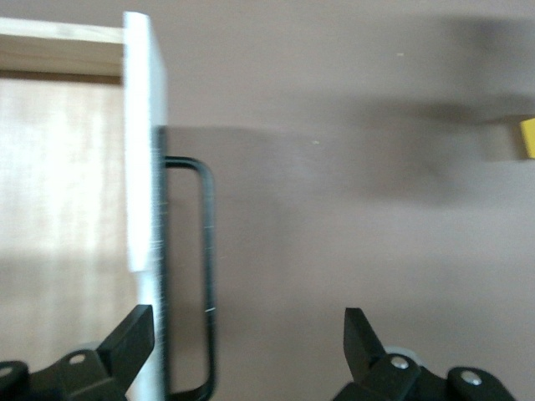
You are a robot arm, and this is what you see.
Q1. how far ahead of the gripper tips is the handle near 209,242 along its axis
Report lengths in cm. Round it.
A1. 20 cm

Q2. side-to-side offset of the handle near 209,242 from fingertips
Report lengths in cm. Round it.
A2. Left by 6 cm

